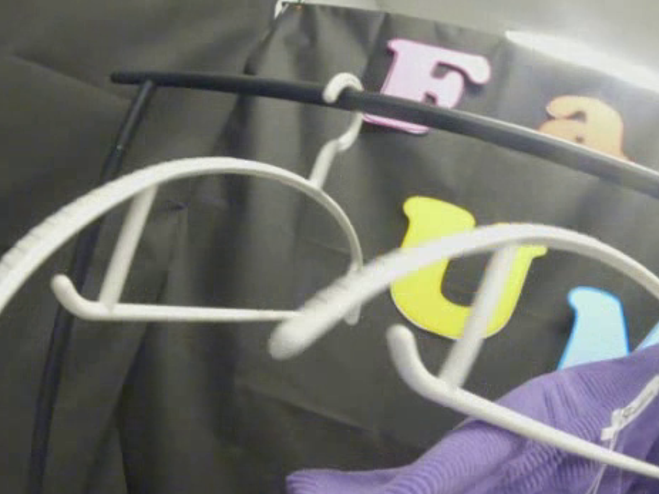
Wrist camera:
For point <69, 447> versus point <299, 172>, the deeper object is point <299, 172>.
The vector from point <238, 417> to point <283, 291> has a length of 13.3 inches.
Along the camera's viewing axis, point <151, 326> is 39.0 inches out.
